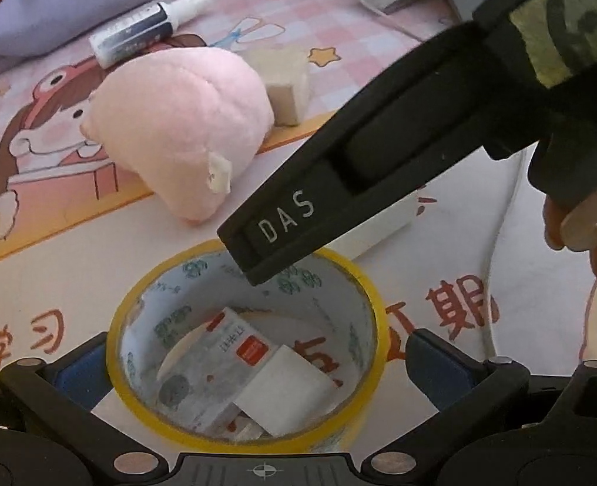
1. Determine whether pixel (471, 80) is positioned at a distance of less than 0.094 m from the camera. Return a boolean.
True
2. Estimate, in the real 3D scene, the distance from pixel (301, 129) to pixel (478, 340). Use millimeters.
153 mm
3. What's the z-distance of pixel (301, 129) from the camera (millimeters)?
250 mm
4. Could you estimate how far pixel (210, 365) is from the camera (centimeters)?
16.1 cm
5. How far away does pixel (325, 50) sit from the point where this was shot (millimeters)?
294 mm
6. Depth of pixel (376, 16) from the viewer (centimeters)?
31.5 cm
